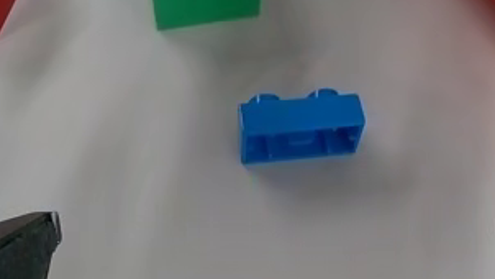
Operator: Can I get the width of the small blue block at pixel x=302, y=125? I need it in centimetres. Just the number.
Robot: 1.8
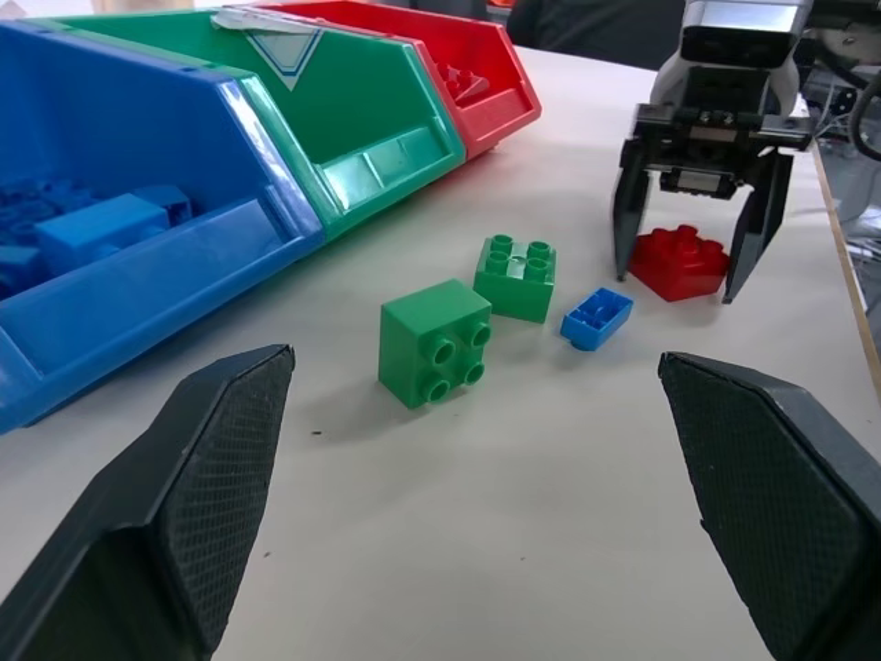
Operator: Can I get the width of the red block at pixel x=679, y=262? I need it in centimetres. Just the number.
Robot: 4.3
